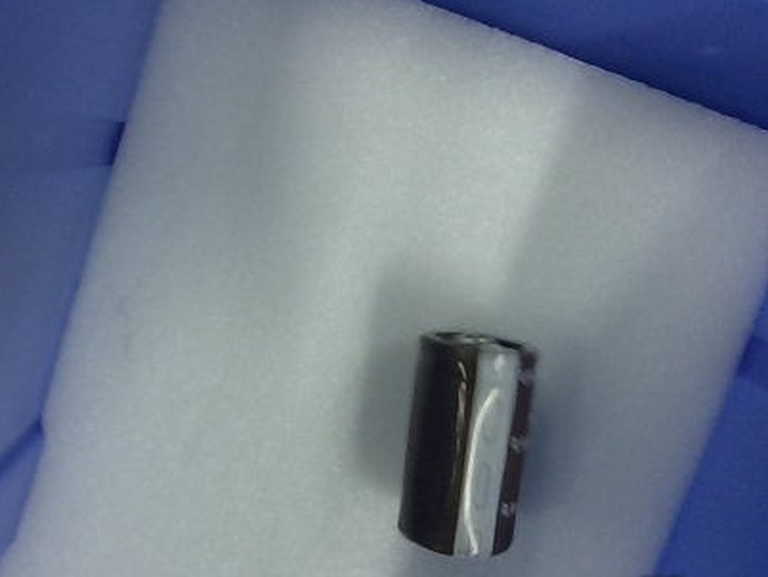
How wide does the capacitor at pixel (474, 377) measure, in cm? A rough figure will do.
3 cm
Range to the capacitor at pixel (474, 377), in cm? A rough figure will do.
24 cm
